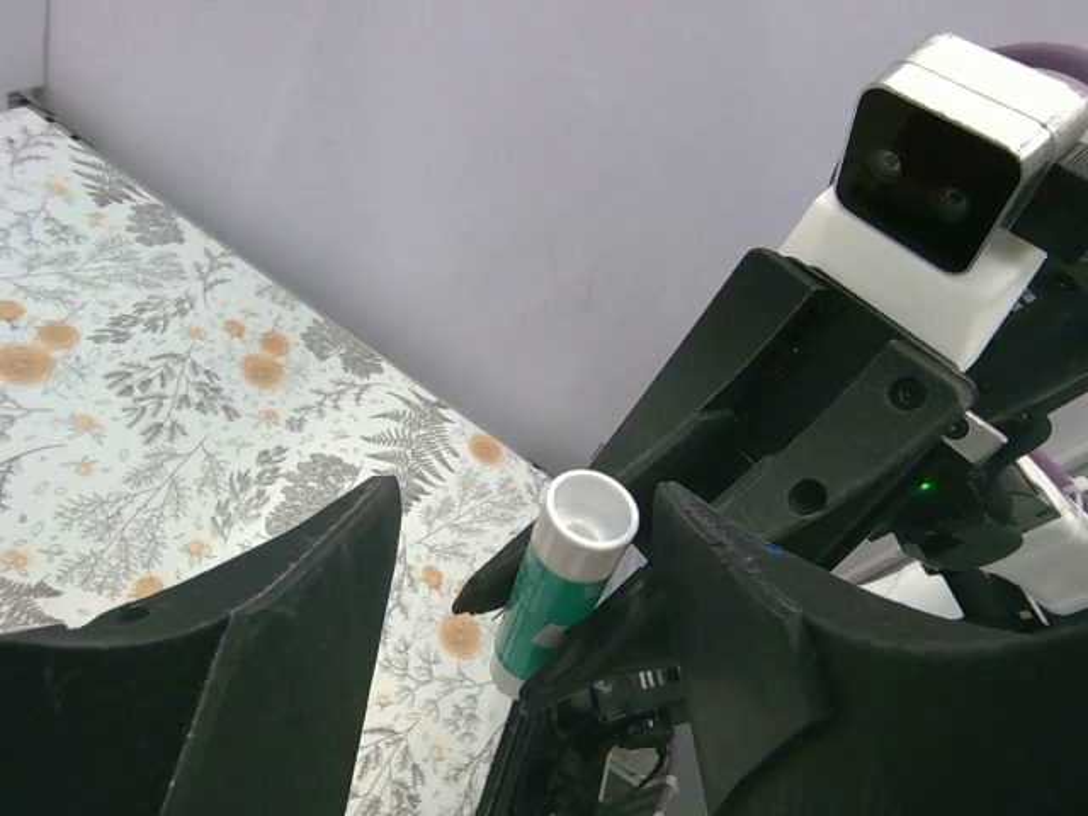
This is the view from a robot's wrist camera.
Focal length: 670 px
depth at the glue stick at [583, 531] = 13.2 centimetres
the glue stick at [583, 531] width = 1.8 centimetres
